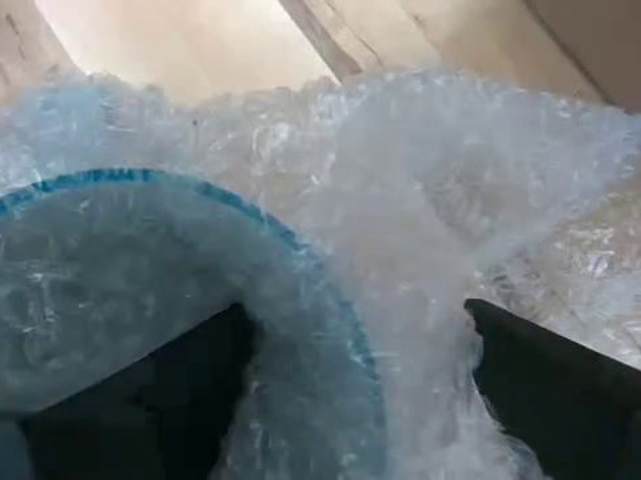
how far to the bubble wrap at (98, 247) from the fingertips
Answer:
Approx. 0.064m.
